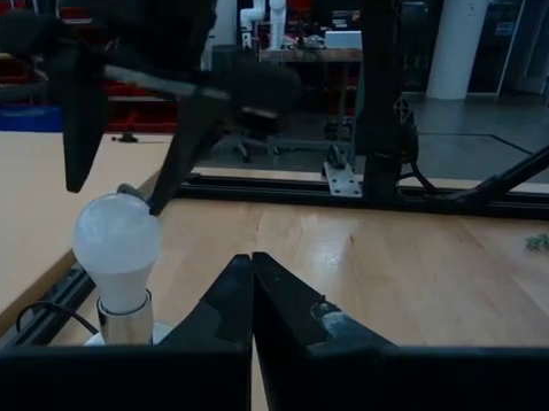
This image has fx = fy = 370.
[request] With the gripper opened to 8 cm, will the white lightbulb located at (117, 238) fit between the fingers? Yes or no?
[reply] yes
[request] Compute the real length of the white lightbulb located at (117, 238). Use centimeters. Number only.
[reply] 8.7
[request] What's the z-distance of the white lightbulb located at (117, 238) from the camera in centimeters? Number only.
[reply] 25.4
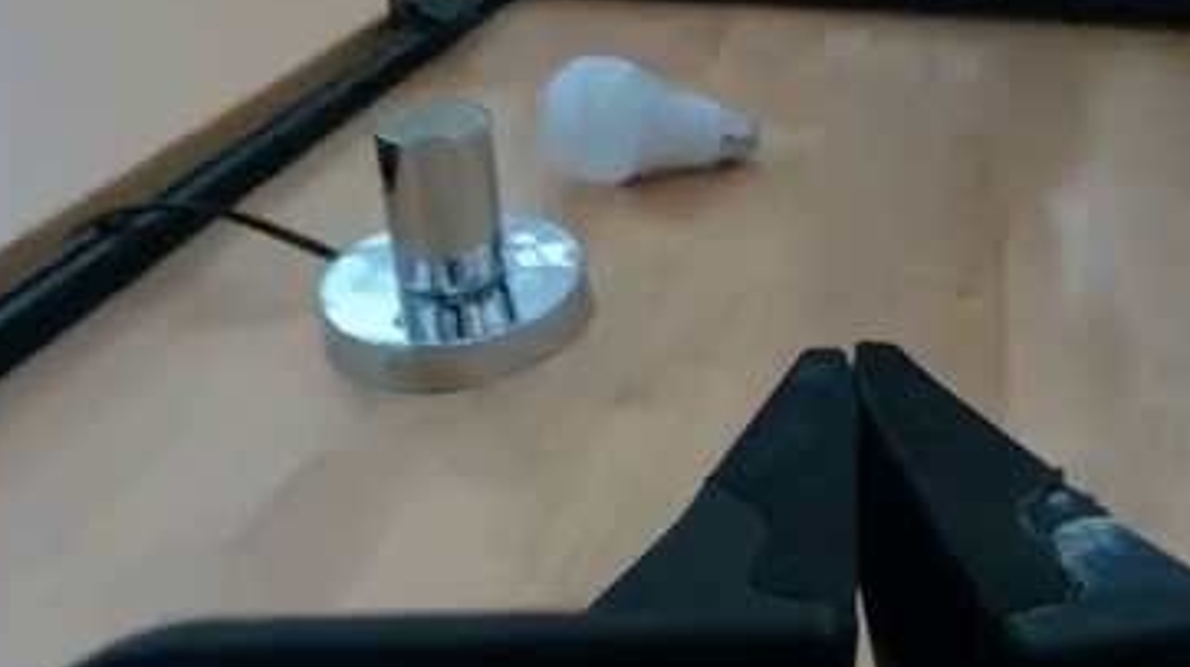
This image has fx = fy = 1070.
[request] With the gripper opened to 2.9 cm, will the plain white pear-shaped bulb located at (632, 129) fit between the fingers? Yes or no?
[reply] no
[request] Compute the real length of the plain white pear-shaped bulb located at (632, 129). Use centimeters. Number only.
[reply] 10.2
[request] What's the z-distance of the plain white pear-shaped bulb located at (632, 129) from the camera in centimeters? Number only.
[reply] 47.4
